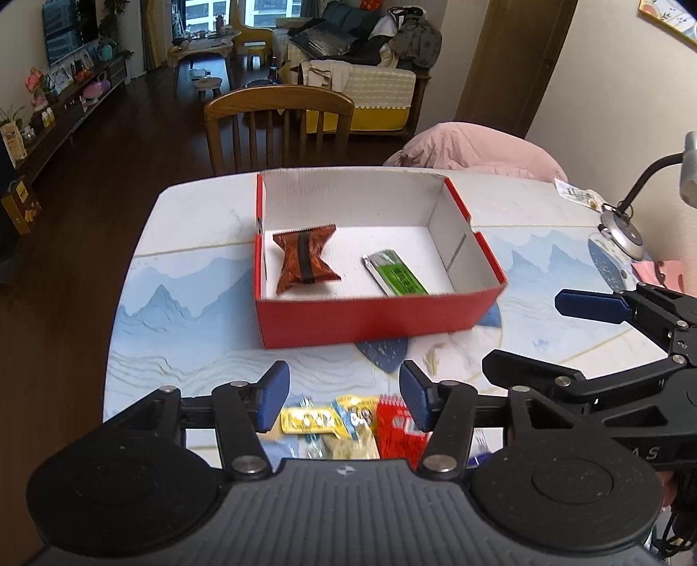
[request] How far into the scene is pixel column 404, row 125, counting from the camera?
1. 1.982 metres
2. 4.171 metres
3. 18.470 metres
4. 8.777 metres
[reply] 1.
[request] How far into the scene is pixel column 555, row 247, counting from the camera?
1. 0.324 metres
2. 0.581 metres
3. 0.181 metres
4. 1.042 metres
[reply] 2.
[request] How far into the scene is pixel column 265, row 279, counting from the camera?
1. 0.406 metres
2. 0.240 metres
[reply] 1.
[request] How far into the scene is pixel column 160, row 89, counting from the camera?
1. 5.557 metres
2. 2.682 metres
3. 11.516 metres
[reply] 2.
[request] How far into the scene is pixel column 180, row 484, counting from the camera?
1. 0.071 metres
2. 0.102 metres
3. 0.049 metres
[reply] 3.
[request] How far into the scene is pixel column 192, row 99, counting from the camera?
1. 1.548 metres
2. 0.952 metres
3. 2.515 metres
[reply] 3.
